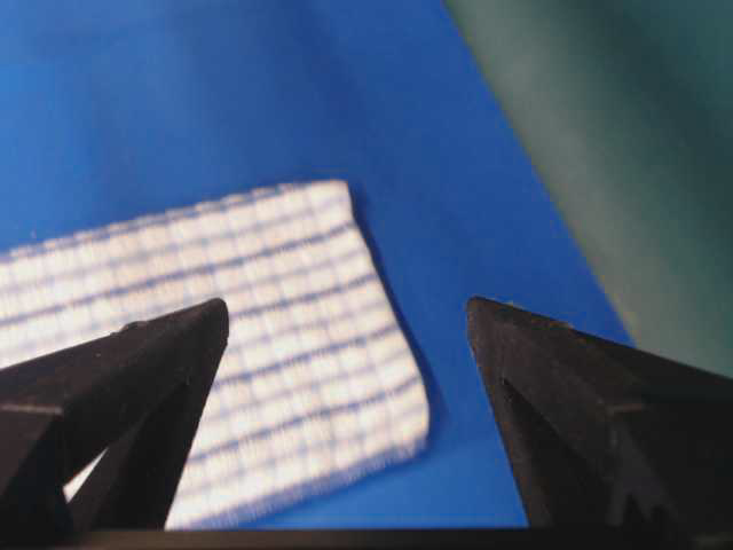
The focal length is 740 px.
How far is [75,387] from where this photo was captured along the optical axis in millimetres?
91

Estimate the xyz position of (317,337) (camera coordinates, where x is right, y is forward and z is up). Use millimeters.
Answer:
(-19, 327, -23)

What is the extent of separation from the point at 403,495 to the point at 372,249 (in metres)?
0.116

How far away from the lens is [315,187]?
36.0cm

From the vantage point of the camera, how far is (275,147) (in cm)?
37.7

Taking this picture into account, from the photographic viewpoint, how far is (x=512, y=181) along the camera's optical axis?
15.28 inches

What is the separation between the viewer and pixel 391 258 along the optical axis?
0.355m

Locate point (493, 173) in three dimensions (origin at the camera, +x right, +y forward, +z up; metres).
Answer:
(0.069, 0.389, 0.059)

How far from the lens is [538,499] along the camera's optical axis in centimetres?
12.5

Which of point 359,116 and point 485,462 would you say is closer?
point 485,462

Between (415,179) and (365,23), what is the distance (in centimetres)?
11.0

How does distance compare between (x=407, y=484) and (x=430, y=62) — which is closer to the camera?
(x=407, y=484)

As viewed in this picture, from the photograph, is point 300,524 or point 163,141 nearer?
point 300,524

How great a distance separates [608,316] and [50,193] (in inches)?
10.55

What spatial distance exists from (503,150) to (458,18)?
94 mm

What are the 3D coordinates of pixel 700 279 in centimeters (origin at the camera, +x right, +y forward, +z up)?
(15.6, 34.3, 0.3)

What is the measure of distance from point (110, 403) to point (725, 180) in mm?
330

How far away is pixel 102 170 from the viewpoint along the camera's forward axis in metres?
0.355

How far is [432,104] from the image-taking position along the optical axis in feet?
1.334

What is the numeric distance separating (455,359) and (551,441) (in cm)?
20.5

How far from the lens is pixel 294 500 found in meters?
0.295
